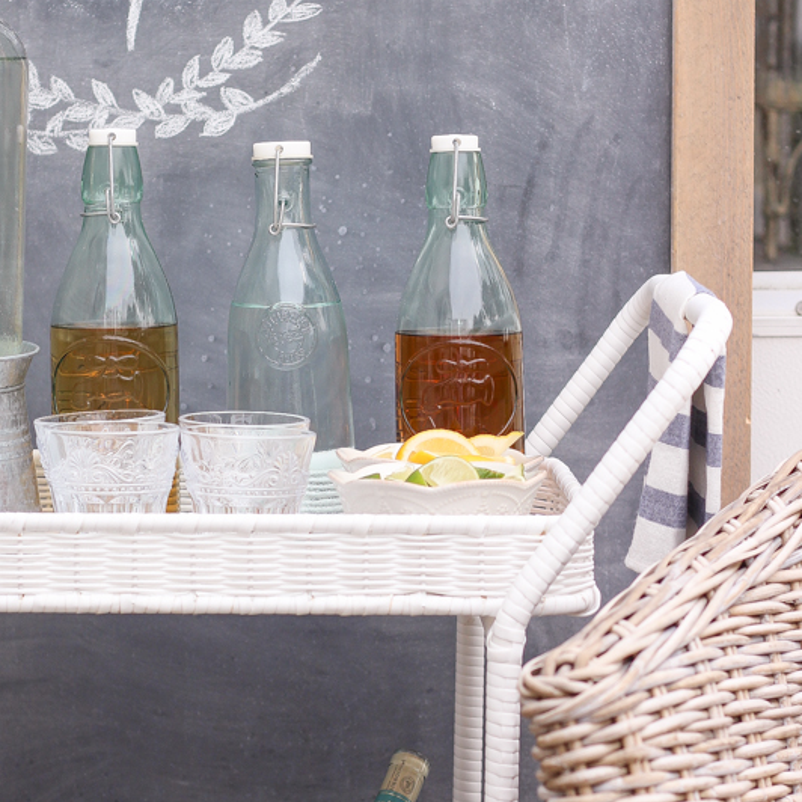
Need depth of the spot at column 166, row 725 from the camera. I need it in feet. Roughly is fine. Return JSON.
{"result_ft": 7}
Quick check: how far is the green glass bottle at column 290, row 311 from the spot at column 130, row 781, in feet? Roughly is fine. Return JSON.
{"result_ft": 2}
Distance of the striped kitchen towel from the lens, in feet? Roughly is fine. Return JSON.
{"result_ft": 6}
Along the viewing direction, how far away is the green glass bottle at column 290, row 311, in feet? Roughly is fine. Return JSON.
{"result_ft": 6}
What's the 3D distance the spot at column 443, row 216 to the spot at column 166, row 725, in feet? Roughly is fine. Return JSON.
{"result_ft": 2}
